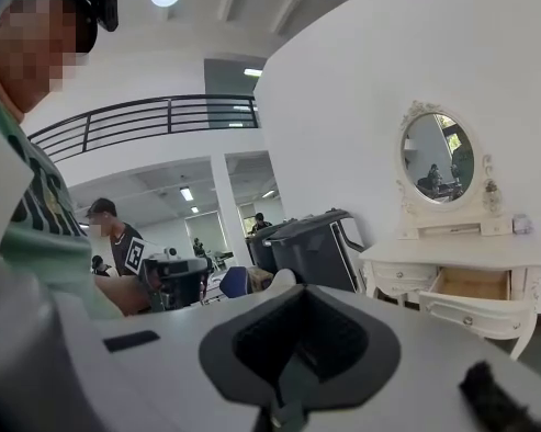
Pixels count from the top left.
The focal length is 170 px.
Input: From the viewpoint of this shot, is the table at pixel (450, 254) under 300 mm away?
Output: No.
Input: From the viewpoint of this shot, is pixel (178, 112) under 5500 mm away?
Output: Yes.
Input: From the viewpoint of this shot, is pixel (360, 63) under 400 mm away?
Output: No.
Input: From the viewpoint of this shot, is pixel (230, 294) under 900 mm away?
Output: No.
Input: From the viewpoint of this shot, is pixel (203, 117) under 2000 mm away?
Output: No.
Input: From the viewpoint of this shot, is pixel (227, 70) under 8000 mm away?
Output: Yes.
